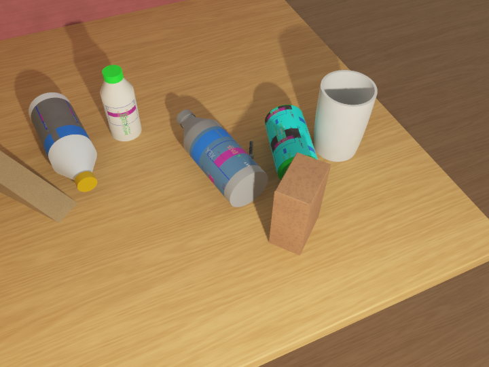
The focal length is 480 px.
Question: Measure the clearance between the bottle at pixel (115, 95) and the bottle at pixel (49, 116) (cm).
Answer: around 4 centimeters

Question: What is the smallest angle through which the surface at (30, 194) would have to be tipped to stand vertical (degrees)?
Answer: around 72 degrees

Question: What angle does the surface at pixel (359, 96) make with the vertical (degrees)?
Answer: around 1 degree

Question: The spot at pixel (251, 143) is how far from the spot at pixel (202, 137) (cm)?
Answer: around 11 centimeters

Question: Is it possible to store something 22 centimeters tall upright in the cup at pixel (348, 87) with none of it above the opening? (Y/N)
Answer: N

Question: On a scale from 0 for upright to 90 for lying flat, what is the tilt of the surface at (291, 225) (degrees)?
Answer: around 0 degrees

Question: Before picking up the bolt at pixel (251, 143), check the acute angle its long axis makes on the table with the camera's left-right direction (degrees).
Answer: around 88 degrees

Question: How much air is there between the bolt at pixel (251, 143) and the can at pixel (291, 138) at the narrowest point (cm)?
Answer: around 3 centimeters

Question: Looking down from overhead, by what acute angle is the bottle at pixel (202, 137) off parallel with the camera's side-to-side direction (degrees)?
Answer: around 55 degrees

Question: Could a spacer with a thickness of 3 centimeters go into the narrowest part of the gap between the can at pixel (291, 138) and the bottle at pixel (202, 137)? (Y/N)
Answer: N

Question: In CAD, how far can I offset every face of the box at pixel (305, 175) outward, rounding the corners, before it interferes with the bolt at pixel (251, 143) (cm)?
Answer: around 11 centimeters

